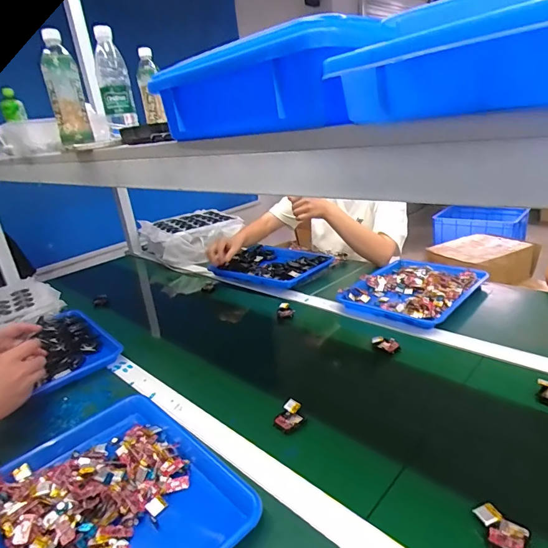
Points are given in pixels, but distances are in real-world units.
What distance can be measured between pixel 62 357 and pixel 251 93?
2.206 ft

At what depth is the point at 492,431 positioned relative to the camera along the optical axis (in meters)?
0.533

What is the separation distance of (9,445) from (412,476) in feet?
1.966

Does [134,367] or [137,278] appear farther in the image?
[137,278]

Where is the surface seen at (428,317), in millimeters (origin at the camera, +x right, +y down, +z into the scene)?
(308, 87, 784)

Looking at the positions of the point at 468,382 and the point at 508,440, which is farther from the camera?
the point at 468,382

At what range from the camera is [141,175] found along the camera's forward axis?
55.7 cm

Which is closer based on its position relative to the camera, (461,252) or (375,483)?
(375,483)

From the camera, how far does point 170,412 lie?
656 mm

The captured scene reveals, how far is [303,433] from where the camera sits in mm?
571

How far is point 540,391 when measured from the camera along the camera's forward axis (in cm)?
58.5

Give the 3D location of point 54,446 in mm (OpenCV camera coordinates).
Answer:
(-325, 256, 582)

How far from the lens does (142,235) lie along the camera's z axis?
1.536 meters

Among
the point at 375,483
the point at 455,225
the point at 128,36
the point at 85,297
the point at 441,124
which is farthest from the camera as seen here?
the point at 455,225

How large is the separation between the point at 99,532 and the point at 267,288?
2.211ft

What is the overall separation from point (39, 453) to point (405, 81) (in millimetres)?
648

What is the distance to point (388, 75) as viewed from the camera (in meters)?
0.245

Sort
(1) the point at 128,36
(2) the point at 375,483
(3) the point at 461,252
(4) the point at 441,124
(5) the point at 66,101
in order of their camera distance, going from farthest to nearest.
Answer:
(3) the point at 461,252 → (1) the point at 128,36 → (5) the point at 66,101 → (2) the point at 375,483 → (4) the point at 441,124

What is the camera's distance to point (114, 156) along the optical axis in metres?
0.561

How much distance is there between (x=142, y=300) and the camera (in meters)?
1.587

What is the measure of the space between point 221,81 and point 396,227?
2.878 ft

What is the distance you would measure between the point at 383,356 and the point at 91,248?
189.2 cm

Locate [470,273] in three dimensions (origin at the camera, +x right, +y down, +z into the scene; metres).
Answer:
(0.473, -0.002, 0.949)
